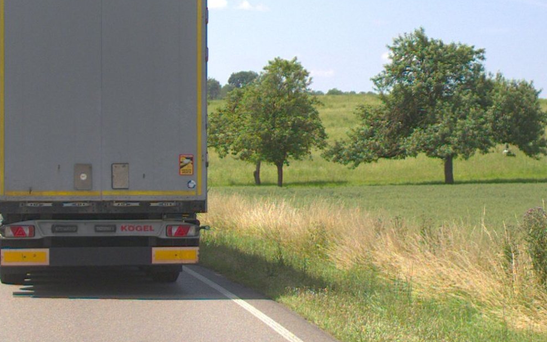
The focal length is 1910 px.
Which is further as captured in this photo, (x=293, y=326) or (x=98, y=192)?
(x=98, y=192)

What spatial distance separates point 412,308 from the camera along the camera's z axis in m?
19.3

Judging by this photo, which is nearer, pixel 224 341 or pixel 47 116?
pixel 224 341

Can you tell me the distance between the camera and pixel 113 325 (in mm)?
18490

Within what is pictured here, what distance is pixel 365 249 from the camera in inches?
1042

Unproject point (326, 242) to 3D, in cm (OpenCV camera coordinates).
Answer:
(88, 117, 3168)

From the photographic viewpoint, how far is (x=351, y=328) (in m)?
18.1

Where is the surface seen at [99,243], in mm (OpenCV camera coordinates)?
(-2090, 868, 22966)

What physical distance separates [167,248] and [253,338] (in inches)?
224

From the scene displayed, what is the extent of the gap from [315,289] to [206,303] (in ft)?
5.06

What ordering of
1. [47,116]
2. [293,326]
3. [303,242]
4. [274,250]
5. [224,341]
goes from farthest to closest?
[303,242] > [274,250] > [47,116] > [293,326] > [224,341]

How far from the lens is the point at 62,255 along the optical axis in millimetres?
21968

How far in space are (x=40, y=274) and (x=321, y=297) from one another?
4552 mm

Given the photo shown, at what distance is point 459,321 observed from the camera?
58.5 feet

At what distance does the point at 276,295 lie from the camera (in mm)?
22964

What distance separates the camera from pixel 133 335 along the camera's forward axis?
17.4 meters

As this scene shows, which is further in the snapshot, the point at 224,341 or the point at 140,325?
the point at 140,325

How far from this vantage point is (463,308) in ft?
63.2

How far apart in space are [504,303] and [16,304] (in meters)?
5.61

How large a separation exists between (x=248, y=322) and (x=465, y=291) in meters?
2.85

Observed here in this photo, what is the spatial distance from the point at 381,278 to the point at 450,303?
3291 mm

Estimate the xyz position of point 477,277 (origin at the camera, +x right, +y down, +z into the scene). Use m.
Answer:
(2.18, 1.13, 20.47)

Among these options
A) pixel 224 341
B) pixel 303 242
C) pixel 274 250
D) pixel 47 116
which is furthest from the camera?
pixel 303 242
